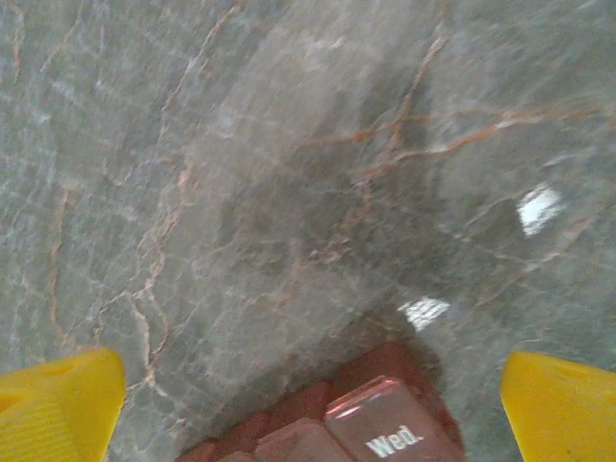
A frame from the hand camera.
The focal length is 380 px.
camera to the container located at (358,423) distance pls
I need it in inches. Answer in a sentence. In camera coordinates, the container located at (358,423) has a depth of 4.5 in.
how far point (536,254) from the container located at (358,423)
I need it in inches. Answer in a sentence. The actual distance between point (536,254) and the container located at (358,423) is close to 2.9 in.
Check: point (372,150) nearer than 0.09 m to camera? No.
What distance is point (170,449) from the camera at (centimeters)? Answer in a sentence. Along the camera's viewing axis, point (170,449) is 15.7 cm out.
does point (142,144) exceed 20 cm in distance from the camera No.
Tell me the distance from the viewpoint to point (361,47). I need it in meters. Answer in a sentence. The estimated depth of point (361,47) from the camera is 0.102 m.
